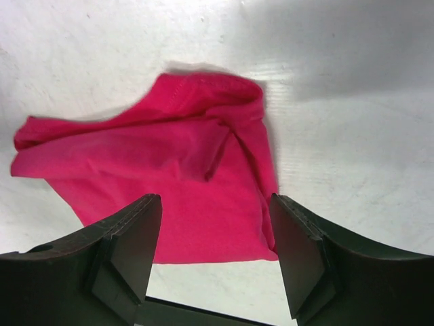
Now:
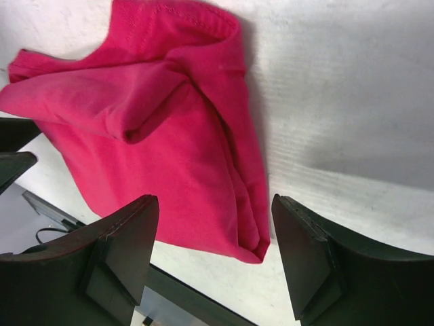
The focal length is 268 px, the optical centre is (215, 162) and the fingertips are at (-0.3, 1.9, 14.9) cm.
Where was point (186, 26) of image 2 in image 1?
[220, 92]
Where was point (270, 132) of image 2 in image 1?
[280, 155]
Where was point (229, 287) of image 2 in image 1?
[240, 295]
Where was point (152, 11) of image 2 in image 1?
[194, 84]
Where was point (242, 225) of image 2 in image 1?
[266, 230]
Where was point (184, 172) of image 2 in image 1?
[221, 198]
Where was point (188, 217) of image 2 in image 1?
[224, 233]
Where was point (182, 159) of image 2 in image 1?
[221, 188]
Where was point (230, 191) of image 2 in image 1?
[258, 205]
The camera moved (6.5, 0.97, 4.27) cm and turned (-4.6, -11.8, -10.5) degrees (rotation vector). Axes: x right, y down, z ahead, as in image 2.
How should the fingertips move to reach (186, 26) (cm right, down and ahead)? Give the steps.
Same point in image 1: (220, 92)
Lens distortion: small
Corrected for the turn = (220, 92) rotated by (4.6, 11.8, 10.5) degrees = (292, 73)
Parallax in x = 292 - 186 = 106 px
Pixels from centre = 292 - 215 = 77 px
Depth = (focal length * move right - pixels from centre * move ahead) / parallax = (268 * 6.5 - 77 * 4.27) / 106 = (1742 - 328.79) / 106 = 1413.21 / 106 = 13.3 cm
Right of the camera = (x - centre x) * depth / focal length = (186 - 215) * 13.3 / 268 = -1.4 cm
Down from the camera = (y - centre y) * depth / focal length = (26 - 162) * 13.3 / 268 = -6.7 cm
From the fingertips = (right, down, depth) - fingertips = (-1.4, -6.7, 13.3) - (-0.3, 1.9, 14.9) = (-1.1, -8.6, -1.6) cm
Would closing now pinch that exact spot? no
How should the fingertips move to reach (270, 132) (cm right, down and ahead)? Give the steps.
Same point in image 1: (280, 155)
Lens distortion: small
Corrected for the turn = (280, 155) rotated by (4.6, 11.8, 10.5) degrees = (345, 150)
Parallax in x = 345 - 270 = 75 px
Pixels from centre = 345 - 215 = 130 px
Depth = (focal length * move right - pixels from centre * move ahead) / parallax = (268 * 6.5 - 130 * 4.27) / 75 = (1742 - 555.1) / 75 = 1186.9 / 75 = 15.8 cm
Right of the camera = (x - centre x) * depth / focal length = (270 - 215) * 15.8 / 268 = 3.2 cm
Down from the camera = (y - centre y) * depth / focal length = (132 - 162) * 15.8 / 268 = -1.8 cm
From the fingertips = (right, down, depth) - fingertips = (3.2, -1.8, 15.8) - (-0.3, 1.9, 14.9) = (3.5, -3.7, 0.9) cm
Would closing now pinch that exact spot? no
